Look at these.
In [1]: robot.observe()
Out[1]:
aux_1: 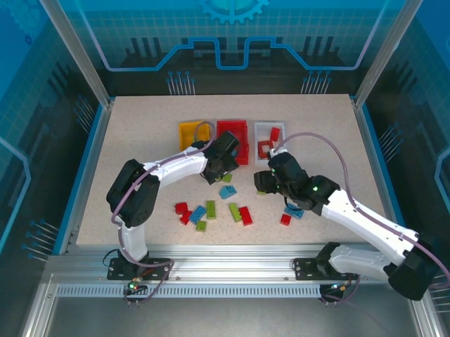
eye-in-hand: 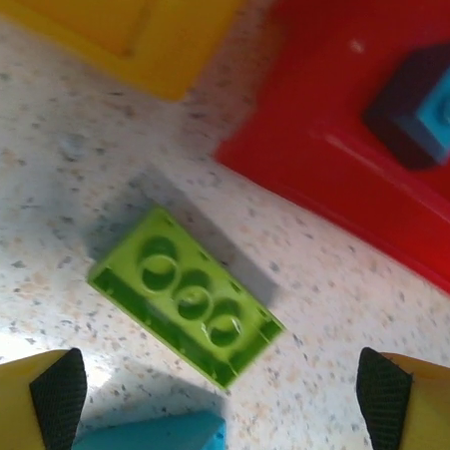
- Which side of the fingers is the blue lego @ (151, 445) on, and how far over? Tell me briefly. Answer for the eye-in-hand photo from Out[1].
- It comes to 2.5 cm to the left.
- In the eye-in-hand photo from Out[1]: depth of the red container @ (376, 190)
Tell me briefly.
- The camera is 10.3 cm from the red container @ (376, 190).
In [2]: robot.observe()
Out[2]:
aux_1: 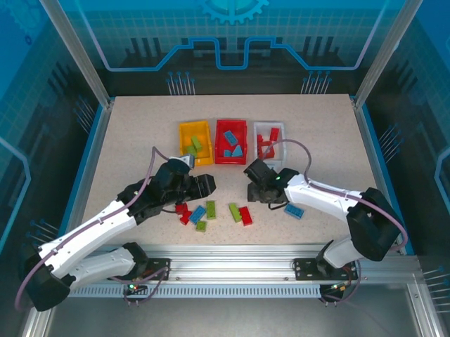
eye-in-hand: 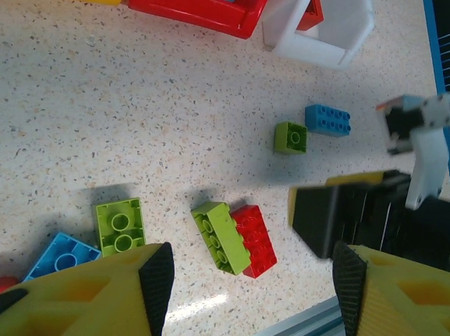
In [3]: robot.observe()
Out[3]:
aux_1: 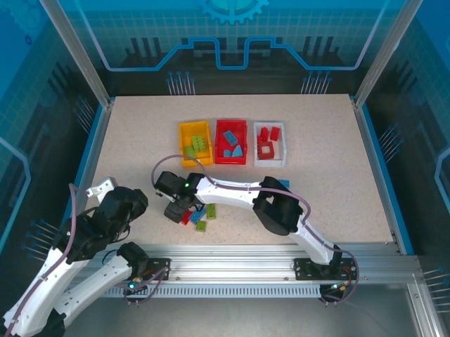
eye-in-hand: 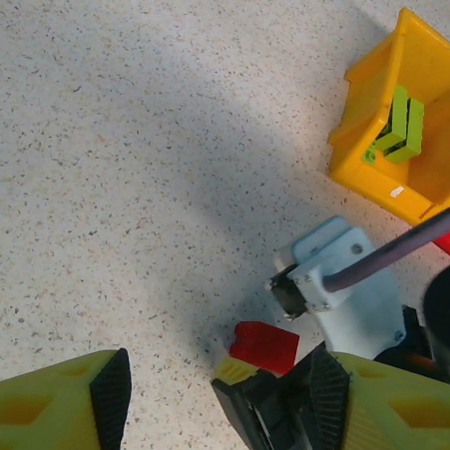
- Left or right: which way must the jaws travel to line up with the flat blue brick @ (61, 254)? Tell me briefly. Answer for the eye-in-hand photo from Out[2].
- From what I can see, left.
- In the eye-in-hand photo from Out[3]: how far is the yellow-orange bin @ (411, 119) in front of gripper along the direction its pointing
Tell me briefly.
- About 35.3 cm, forward only.
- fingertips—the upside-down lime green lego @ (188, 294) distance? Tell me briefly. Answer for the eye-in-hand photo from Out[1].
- It's 4.0 cm.
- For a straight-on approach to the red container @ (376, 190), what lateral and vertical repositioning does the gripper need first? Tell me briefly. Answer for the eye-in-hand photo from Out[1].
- Go 4.1 cm to the right and 3.5 cm up.
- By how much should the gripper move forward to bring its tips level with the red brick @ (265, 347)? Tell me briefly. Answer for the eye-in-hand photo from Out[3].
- I'd say 15.2 cm.
